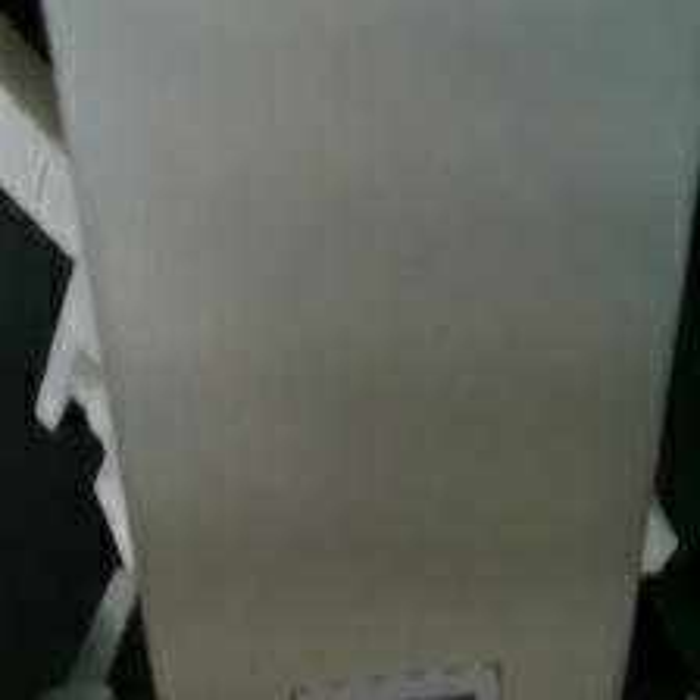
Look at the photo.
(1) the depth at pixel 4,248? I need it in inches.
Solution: 9.0 in.
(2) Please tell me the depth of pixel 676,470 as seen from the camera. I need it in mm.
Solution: 277 mm.
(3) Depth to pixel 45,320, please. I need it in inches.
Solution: 9.4 in.
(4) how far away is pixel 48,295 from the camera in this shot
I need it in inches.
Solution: 9.2 in.
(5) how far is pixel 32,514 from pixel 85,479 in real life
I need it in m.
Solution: 0.034 m.
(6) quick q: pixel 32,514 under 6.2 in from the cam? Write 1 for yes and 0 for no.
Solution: 0
